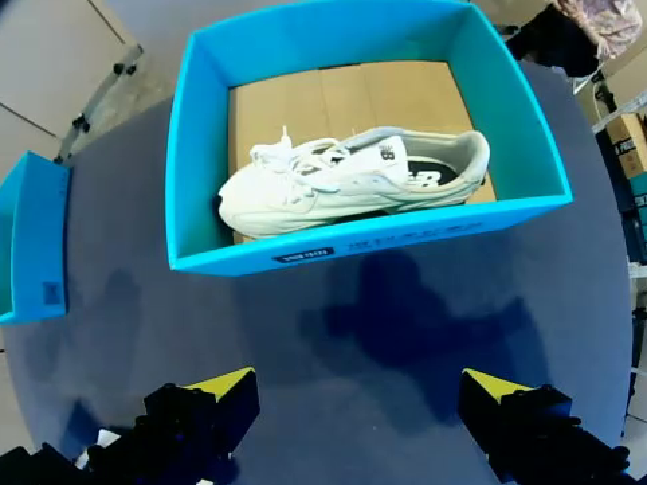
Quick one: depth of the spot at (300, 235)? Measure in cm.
20.3 centimetres
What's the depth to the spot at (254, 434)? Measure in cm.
31.2 centimetres
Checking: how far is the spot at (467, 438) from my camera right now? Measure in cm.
28.4 centimetres
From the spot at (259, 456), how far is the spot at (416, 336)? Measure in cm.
27.9 centimetres
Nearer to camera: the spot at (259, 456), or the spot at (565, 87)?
The spot at (259, 456)
